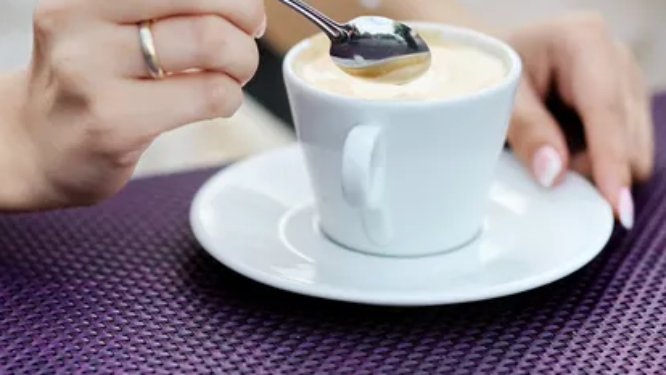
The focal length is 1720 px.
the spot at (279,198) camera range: 0.644 m
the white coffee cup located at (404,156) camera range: 0.578 m
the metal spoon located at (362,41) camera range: 0.606 m
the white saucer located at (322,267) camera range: 0.584 m
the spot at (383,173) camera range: 0.581 m
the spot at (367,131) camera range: 0.568 m
